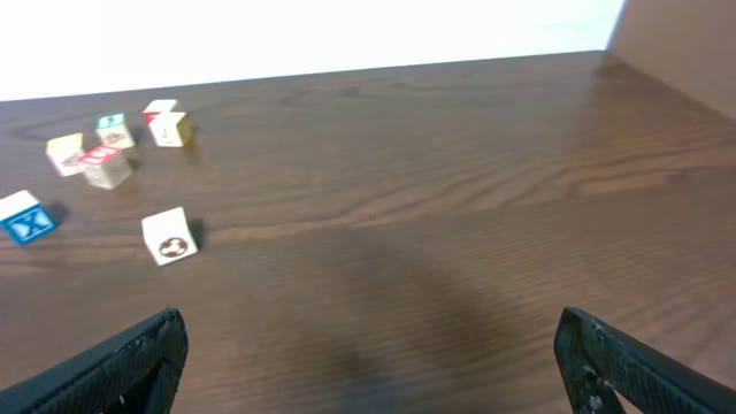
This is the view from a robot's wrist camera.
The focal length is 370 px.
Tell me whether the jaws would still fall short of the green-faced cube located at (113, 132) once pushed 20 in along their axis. No
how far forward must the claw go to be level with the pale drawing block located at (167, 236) Roughly 180 mm
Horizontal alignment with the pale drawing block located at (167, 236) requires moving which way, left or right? Left
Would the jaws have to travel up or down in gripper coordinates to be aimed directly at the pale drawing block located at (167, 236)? Down
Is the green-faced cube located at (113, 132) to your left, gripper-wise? Yes
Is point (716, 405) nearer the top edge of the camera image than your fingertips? No
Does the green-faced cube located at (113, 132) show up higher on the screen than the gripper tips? Yes
